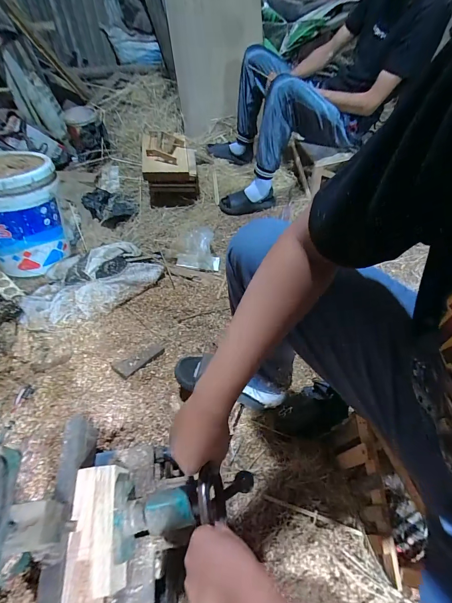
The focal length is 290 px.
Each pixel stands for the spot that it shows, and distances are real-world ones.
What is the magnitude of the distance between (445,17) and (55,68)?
1819mm

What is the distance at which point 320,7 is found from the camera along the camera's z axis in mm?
1776

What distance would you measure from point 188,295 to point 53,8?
1982 mm

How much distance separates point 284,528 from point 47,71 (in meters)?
2.30

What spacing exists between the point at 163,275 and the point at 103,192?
55.0 cm

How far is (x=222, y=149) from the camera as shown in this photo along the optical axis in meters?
1.53

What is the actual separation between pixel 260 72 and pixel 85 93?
3.701ft

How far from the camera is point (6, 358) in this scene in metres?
0.80

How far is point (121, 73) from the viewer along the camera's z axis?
5.800 ft

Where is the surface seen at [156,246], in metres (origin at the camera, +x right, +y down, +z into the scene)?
(-0.276, -0.218, 1.163)

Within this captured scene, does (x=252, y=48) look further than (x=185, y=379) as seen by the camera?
Yes

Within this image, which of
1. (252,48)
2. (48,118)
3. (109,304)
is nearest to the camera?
(109,304)

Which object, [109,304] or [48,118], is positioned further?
[48,118]

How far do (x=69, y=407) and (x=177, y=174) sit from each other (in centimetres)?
96.2

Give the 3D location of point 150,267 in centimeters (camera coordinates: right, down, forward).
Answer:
(-26.2, -11.8, 101.7)

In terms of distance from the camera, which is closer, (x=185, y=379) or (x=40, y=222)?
(x=185, y=379)

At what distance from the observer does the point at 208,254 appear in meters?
1.09

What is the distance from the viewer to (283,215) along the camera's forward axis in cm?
130.9

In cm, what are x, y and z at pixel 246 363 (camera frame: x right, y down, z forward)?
(2.7, 8.0, 38.2)

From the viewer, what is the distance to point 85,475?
1.551 feet

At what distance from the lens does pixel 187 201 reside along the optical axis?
1.35 metres

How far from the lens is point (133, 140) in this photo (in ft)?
5.04

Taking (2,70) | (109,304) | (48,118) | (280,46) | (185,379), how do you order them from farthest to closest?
(280,46), (48,118), (2,70), (109,304), (185,379)
